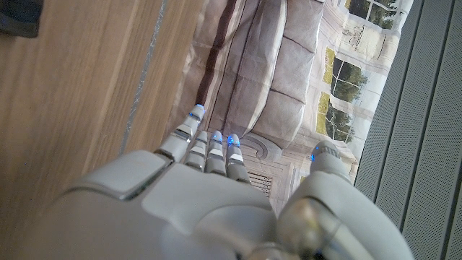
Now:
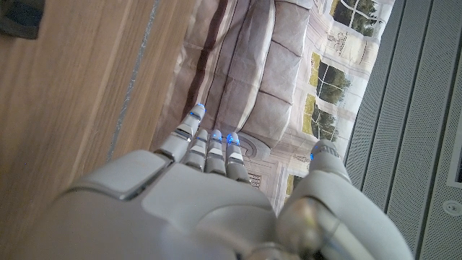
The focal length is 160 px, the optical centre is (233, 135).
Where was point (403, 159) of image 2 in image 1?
[424, 160]
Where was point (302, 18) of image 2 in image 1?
[316, 12]
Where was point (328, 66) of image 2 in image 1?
[343, 62]
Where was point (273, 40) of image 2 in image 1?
[284, 36]
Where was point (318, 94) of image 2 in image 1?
[332, 92]
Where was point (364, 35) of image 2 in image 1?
[383, 28]
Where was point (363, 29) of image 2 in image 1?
[381, 22]
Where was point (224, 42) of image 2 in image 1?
[234, 39]
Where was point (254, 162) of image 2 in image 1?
[265, 164]
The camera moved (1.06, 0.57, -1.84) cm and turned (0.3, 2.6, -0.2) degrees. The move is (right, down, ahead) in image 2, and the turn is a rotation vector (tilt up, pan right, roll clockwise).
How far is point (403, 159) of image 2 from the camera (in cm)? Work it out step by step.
Match in image 1: (424, 160)
Lens distortion: small
Without the rotation = (424, 160) rotated by (-0.3, -2.6, 0.2) degrees = (407, 160)
Disparity in x = 407 - 403 = 4 px, too small to triangulate
Estimated depth ≈ 111.0 cm
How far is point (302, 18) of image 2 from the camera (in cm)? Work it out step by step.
Match in image 1: (316, 12)
Lens distortion: small, but non-square pixels can throw off triangulation
Estimated depth ≈ 64.0 cm
